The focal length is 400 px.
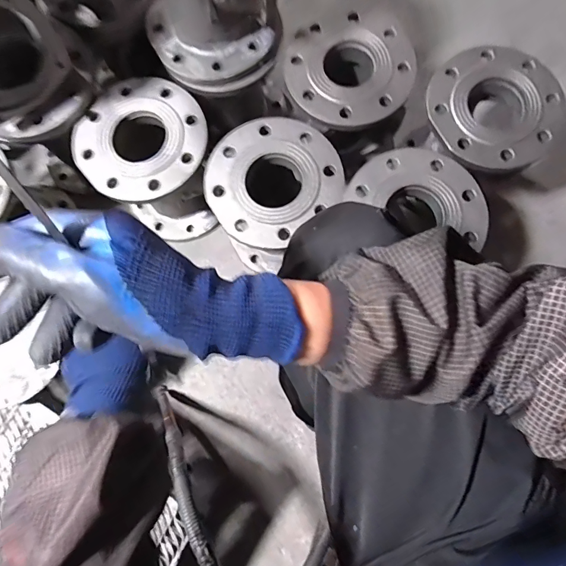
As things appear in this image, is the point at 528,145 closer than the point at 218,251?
Yes

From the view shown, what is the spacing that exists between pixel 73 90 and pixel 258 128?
0.28 meters

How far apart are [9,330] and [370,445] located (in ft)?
0.96

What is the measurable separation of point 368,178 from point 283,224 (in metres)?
0.14

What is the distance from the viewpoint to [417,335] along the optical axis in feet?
0.76

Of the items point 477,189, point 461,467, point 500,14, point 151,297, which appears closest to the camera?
point 151,297

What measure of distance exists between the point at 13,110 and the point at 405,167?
551 mm

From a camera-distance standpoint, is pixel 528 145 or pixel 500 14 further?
pixel 500 14

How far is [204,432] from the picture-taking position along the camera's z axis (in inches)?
28.25

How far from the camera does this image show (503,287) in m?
0.24

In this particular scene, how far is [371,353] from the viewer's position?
22.5 centimetres

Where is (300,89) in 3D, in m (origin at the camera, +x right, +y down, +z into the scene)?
(0.027, -0.290, 0.595)

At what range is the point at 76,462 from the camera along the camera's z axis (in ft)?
0.88

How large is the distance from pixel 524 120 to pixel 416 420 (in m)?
0.51

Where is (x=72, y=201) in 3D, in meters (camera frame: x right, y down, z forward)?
(-0.425, -0.166, 0.798)

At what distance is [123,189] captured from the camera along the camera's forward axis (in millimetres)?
572

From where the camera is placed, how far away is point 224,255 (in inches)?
30.93

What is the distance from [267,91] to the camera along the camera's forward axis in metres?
0.82

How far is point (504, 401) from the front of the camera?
24.2 cm

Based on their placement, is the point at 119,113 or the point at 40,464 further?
the point at 119,113

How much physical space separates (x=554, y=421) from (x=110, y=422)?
27.0cm

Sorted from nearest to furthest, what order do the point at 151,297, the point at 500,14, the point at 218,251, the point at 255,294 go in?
the point at 151,297 < the point at 255,294 < the point at 218,251 < the point at 500,14

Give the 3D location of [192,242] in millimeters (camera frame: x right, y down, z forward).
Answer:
(-179, -81, 786)
